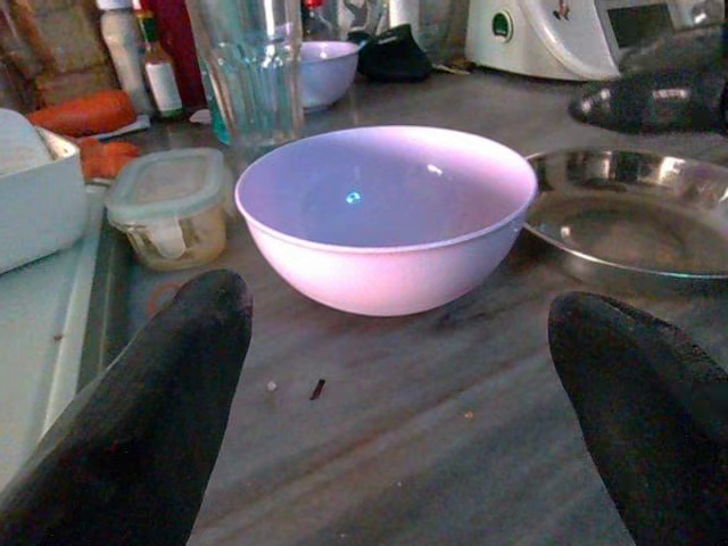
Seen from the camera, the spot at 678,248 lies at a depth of 26 centimetres.
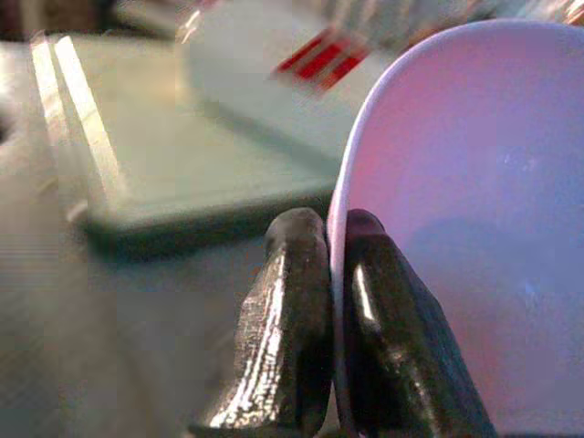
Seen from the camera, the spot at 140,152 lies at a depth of 26 centimetres.
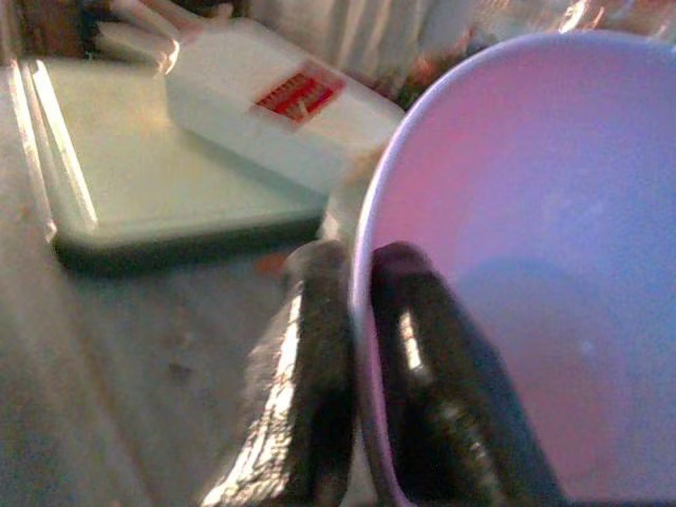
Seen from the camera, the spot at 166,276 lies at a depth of 26 centimetres.
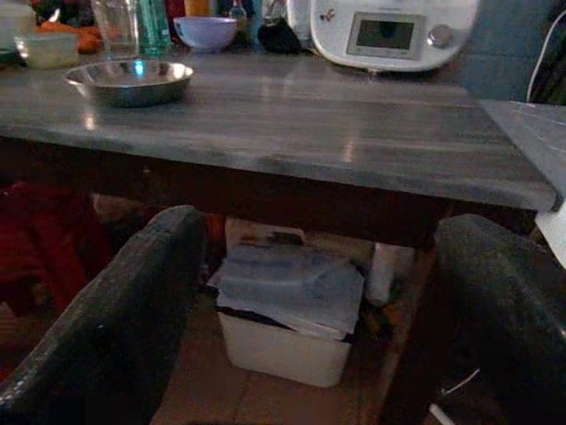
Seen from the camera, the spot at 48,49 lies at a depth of 60 centimetres.
